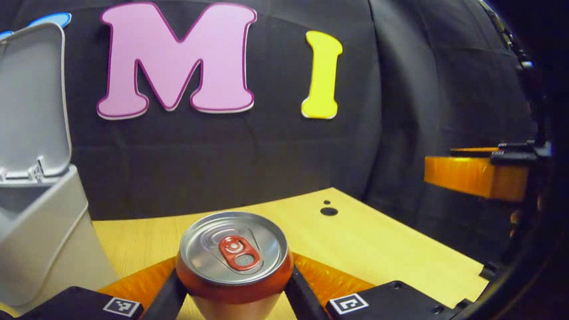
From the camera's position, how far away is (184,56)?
36.0 centimetres

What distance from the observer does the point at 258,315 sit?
0.357 feet

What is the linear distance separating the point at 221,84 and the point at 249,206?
0.392 meters

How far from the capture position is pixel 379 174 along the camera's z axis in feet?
2.700

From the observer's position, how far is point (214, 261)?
93mm

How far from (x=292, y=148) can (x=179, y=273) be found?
0.532 meters

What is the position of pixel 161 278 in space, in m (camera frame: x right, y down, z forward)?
(-0.066, 0.081, 0.090)

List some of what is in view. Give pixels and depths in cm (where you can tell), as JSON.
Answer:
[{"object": "red pop can", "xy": [234, 273], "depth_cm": 9.0}, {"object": "wooden desktop", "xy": [380, 243], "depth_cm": 48.1}, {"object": "grey garbage bin", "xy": [14, 236]}]

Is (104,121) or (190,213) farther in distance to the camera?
(190,213)

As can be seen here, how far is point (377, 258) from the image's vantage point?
42.6cm

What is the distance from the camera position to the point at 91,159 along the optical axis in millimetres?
341

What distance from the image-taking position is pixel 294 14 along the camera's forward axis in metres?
0.444

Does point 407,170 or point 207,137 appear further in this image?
point 407,170

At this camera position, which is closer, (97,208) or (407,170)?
(97,208)

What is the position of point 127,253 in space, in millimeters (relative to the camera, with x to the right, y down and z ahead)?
(-334, 248, 336)

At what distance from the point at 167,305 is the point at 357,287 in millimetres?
98

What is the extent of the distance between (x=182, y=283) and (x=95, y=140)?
448mm

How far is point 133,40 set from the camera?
0.286 meters
